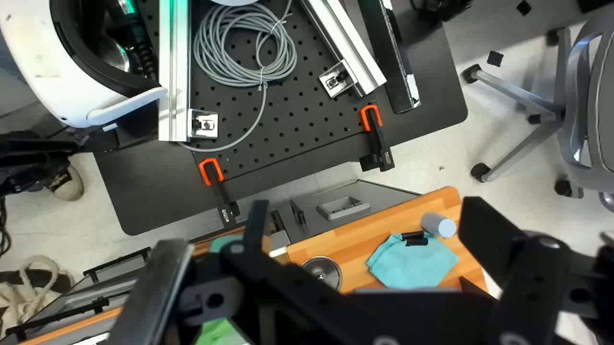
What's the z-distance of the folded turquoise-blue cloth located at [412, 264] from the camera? 77.1 cm
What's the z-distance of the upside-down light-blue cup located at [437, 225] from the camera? 73.8 cm
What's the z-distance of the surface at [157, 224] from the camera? 56.1 cm
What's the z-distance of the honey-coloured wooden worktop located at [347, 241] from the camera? 75.9 cm
